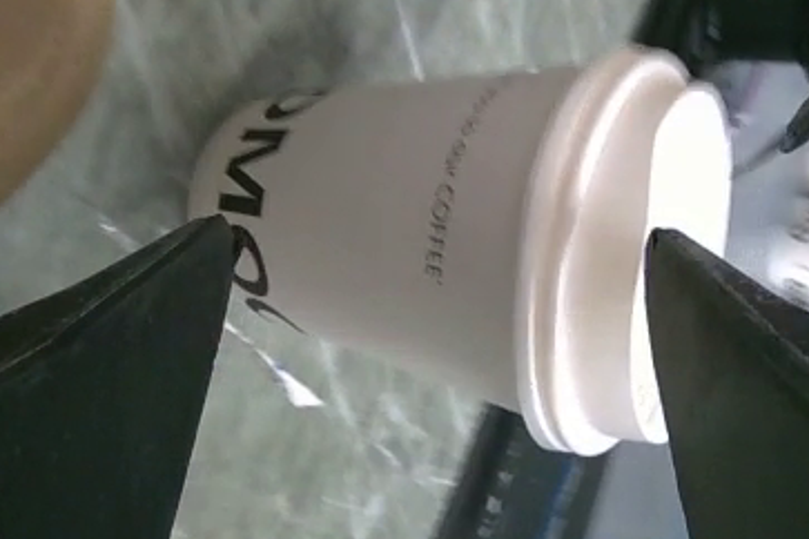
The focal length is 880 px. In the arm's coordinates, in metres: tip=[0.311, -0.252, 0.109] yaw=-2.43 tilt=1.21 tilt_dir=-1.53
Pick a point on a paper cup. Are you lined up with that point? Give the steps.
Paper cup: at (444, 226)
Spot straight below the gripper: (73, 199)
Gap right in the image ≈ 0.026 m
Gap up in the image ≈ -0.001 m
Image right, in the arm's axes = (cos(yaw), sin(yaw)) = (cos(-2.43), sin(-2.43)) = (-0.757, -0.653)
Image up, in the arm's axes = (-sin(yaw), cos(yaw)) = (0.653, -0.757)
Move = gap right · image right + gap up · image up = 0.026 · (-0.757, -0.653) + (-0.001) · (0.653, -0.757) = (-0.020, -0.016) m
Target = tip + move = (0.311, -0.252) + (-0.020, -0.016) = (0.291, -0.268) m
Distance to move = √((-0.020)² + (-0.016)²) = 0.026 m
Lined up (within 0.02 m)? 0.026 ≥ 0.02, so no
